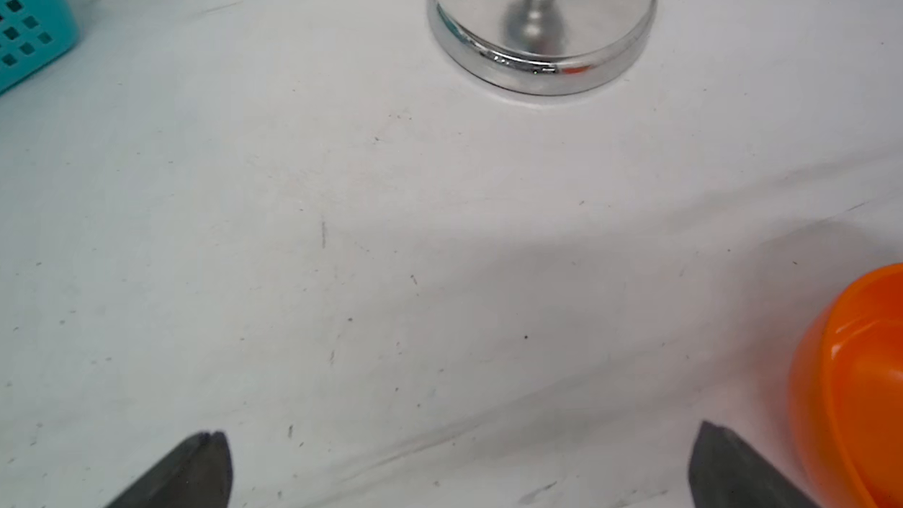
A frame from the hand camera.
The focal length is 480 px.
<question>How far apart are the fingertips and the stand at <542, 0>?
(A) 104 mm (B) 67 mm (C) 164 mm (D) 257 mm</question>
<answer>(D)</answer>
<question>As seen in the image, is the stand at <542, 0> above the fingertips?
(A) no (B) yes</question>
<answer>(B)</answer>
